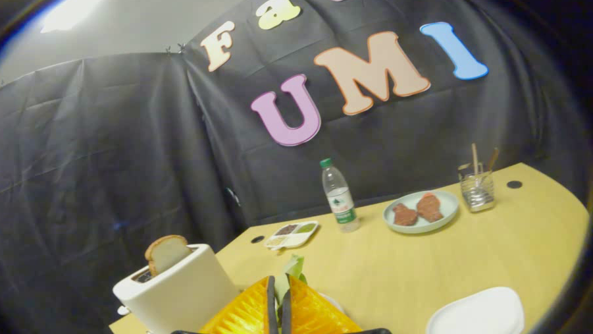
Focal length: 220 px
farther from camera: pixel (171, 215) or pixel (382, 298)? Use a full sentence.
Between pixel (171, 215) and pixel (382, 298), the more distant from the lens is pixel (171, 215).
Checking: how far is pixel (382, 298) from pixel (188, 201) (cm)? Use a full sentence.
The distance of pixel (382, 298) from pixel (188, 201) is about 92 cm.
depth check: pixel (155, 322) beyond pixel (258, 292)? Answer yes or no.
yes
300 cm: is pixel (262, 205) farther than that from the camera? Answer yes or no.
no
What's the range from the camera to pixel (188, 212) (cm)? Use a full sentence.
Pixel (188, 212) is at a depth of 88 cm.
